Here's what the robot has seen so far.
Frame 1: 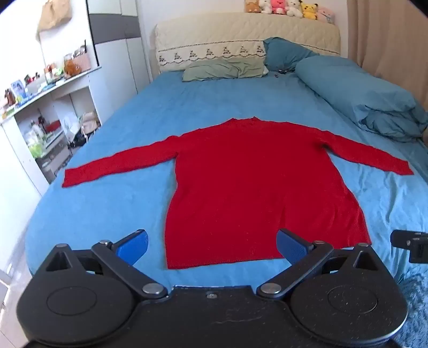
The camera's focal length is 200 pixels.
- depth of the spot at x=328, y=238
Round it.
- The spot at x=328, y=238 sits about 0.33 m away.
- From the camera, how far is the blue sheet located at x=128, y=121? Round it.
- Depth: 0.84 m.
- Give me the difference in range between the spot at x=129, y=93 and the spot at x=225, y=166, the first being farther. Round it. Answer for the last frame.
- The spot at x=129, y=93 is farther by 0.87 m.
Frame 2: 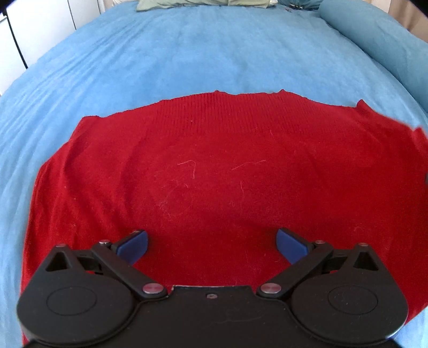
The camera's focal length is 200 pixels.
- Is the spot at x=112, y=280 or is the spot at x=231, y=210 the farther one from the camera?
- The more distant is the spot at x=231, y=210.
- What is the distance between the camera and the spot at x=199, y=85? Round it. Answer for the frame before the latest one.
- Somewhere near 1.21 m.
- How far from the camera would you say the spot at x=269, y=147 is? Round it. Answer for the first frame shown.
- 0.57 m or so.
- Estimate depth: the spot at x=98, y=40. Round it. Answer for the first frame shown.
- The spot at x=98, y=40 sits about 0.91 m away.
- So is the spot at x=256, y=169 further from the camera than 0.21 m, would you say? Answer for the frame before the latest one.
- yep
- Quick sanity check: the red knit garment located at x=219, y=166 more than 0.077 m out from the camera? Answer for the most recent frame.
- yep
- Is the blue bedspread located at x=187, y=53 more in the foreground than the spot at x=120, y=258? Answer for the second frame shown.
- nope
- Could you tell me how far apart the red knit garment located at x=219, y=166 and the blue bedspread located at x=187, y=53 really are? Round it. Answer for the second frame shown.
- About 0.23 m apart.
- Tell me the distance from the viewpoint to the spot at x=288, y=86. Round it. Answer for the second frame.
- Roughly 0.22 m.
